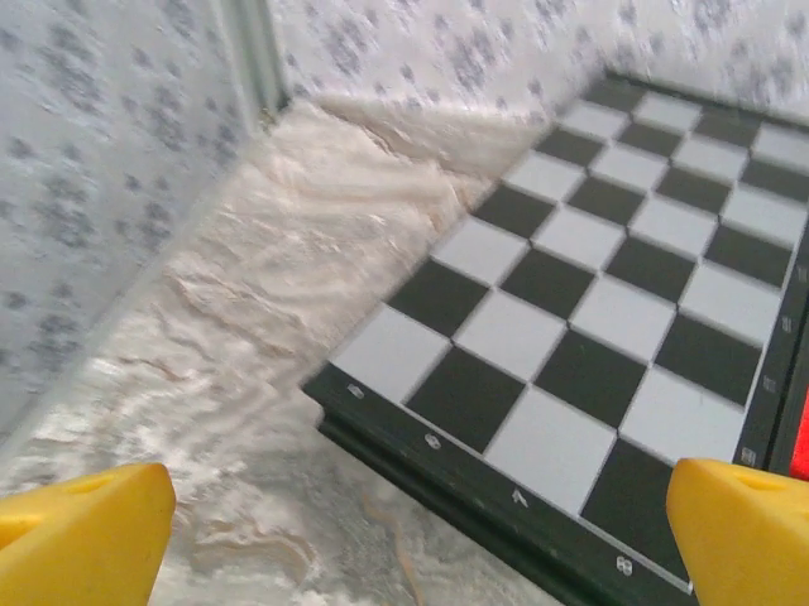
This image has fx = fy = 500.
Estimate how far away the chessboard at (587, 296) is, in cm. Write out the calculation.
Actual size ≈ 17.7 cm
Endpoints: (469, 213), (777, 430)
Apparent size = √((777 - 469)² + (430 - 213)²) = 377 px
Distance = focal length · actual size / apparent size = 500 · 17.7 / 377 = 23.5 cm
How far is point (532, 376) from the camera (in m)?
0.217
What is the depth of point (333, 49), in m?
0.453
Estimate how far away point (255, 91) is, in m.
0.472
